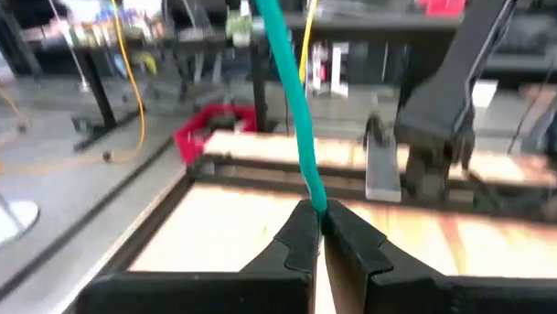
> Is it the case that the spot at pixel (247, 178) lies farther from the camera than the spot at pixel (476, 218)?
Yes
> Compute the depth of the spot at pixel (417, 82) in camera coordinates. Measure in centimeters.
Approximately 73 cm
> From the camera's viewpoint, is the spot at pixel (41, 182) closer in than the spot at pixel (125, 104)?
Yes
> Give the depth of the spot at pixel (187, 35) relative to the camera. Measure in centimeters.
Approximately 175 cm
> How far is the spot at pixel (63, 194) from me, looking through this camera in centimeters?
Approximately 186 cm
